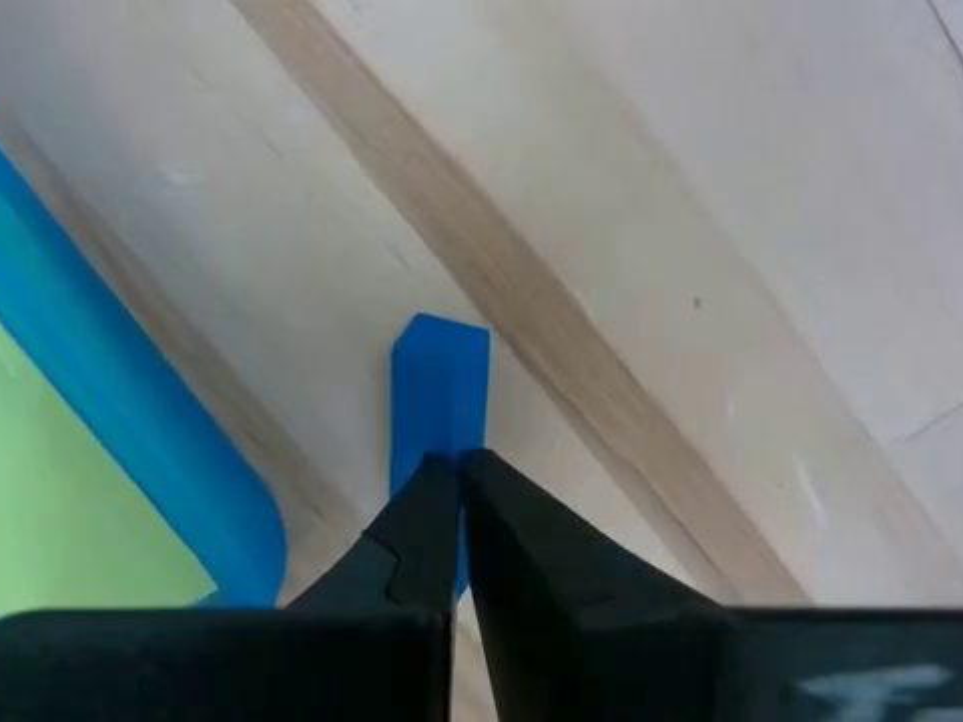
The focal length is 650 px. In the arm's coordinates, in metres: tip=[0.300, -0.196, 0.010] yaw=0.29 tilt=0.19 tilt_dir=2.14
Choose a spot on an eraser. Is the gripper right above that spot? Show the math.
Eraser: pixel (440, 410)
Where the gripper would land: (455, 454)
Offset right in the image ≈ -0.003 m
Offset up in the image ≈ 0.011 m
Image right, in the arm's axes = (cos(yaw), sin(yaw)) = (cos(0.29), sin(0.29)) = (0.958, 0.286)
Image up, in the arm's axes = (-sin(yaw), cos(yaw)) = (-0.286, 0.958)
Move = offset right × image right + offset up × image up = -0.003 × (0.958, 0.286) + 0.011 × (-0.286, 0.958) = (-0.006, 0.010) m
New position = tip + move = (0.300, -0.196) + (-0.006, 0.010) = (0.294, -0.186) m
Length of the move = √((-0.006)² + 0.010²) = 0.012 m
Lined up (within 0.02 m)? 0.012 < 0.02, so yes
